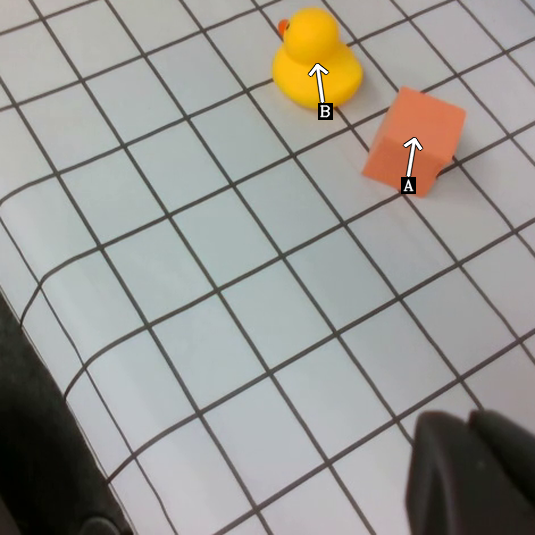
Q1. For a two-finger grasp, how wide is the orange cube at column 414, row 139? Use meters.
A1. 0.039

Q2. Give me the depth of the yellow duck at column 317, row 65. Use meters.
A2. 0.379

